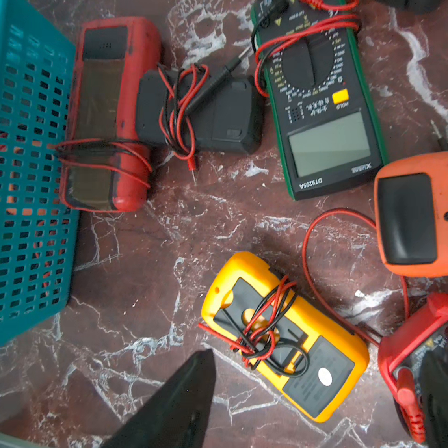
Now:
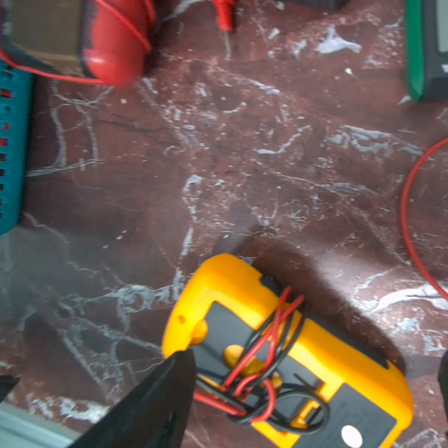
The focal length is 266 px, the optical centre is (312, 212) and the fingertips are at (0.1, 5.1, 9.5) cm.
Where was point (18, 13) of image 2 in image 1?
[77, 182]
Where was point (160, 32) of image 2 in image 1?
[156, 174]
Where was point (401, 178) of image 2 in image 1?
[301, 244]
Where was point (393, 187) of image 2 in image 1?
[298, 250]
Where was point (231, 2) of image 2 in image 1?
[193, 157]
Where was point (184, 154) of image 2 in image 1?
[173, 244]
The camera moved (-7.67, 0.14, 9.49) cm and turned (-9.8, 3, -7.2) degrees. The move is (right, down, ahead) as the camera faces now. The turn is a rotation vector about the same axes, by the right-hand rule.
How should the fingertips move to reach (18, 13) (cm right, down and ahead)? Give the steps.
In image 1: (77, 182)
Lens distortion: small, but non-square pixels can throw off triangulation
Depth by eye ≈ 14.8 cm
Right of the camera ≈ -16.4 cm
Down from the camera ≈ -10.4 cm
Offset = (right, down, depth) - fingertips = (-16.4, -10.4, 14.8) - (0.1, 5.1, 9.5) = (-16.5, -15.5, 5.3) cm
Would the fingertips close on that exact spot? no
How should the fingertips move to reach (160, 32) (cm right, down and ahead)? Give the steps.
In image 1: (156, 174)
Lens distortion: small, but non-square pixels can throw off triangulation
Depth by eye ≈ 17.9 cm
Right of the camera ≈ -10.2 cm
Down from the camera ≈ -11.3 cm
Offset = (right, down, depth) - fingertips = (-10.2, -11.3, 17.9) - (0.1, 5.1, 9.5) = (-10.3, -16.4, 8.4) cm
Would the fingertips close on that exact spot? no
